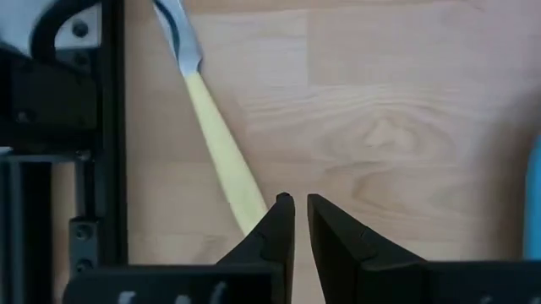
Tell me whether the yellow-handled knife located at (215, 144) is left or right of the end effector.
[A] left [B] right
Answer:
[A]
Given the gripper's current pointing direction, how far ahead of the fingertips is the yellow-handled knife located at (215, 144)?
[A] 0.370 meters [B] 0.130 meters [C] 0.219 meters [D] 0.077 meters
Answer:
[D]
